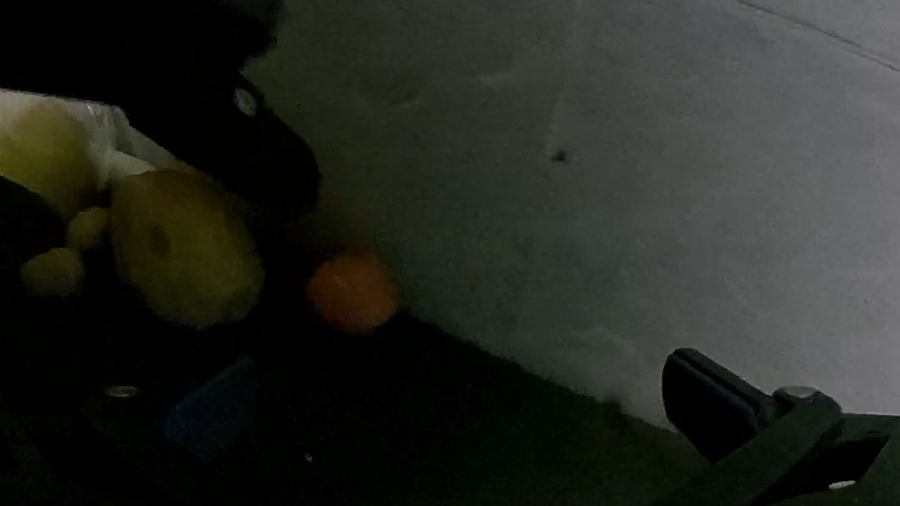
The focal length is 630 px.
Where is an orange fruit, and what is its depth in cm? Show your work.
Position in the image: (352, 293)
Endpoints: (329, 260), (377, 328)
Size in pixels = √((377 - 329)² + (328 - 260)²) = 83 px
Physical size ≈ 2.8 cm
Depth = focal length · physical size / size in pixels = 630 · 2.8 / 83 = 21.3 cm
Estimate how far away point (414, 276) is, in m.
0.220
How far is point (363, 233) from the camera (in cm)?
22.0
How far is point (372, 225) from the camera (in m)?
0.216
